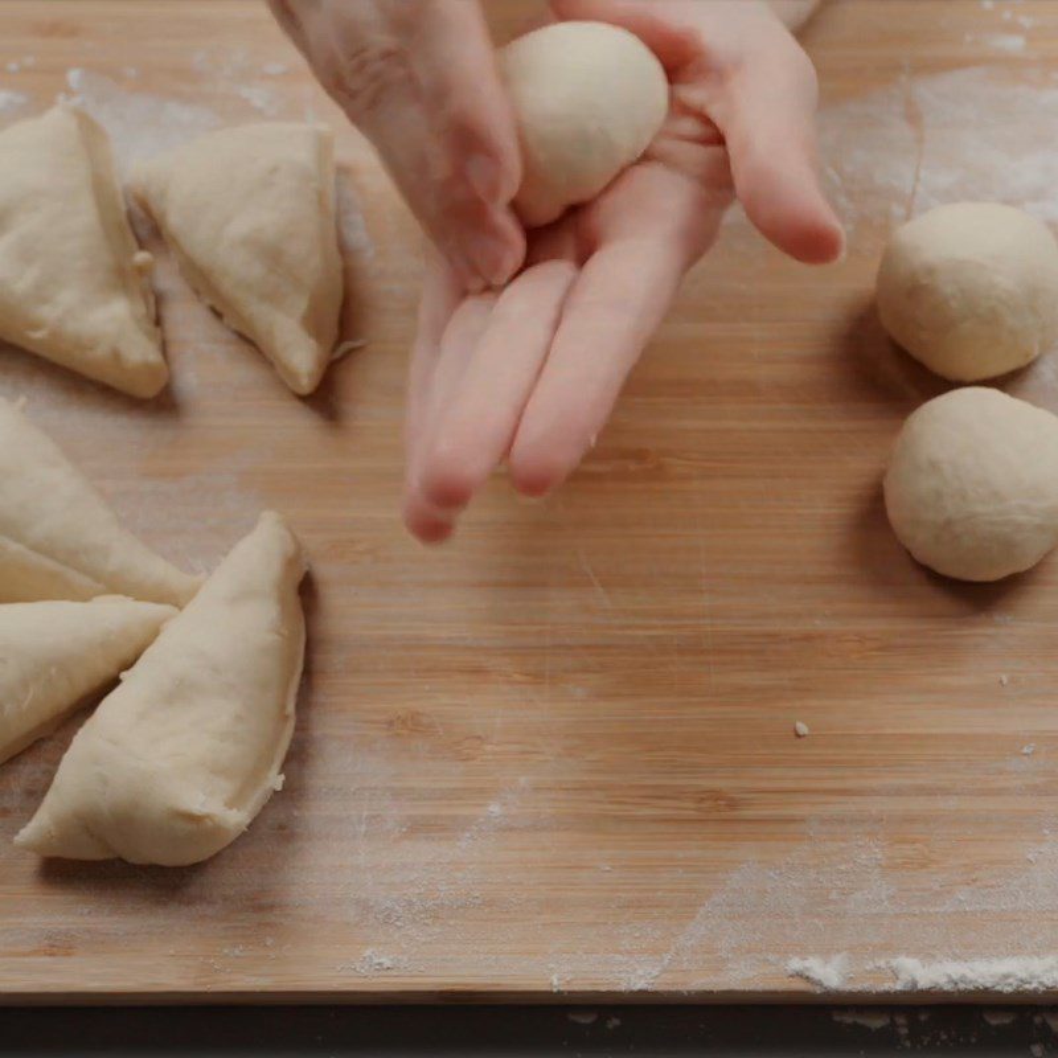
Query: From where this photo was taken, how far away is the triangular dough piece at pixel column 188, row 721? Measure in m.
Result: 0.550 meters
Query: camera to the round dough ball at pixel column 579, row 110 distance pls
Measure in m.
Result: 0.553 meters
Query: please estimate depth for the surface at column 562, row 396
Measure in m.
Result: 0.516 meters
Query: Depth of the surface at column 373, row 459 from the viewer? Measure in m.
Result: 0.607 meters
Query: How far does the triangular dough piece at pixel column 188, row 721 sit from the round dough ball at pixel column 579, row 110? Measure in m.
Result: 0.204 meters
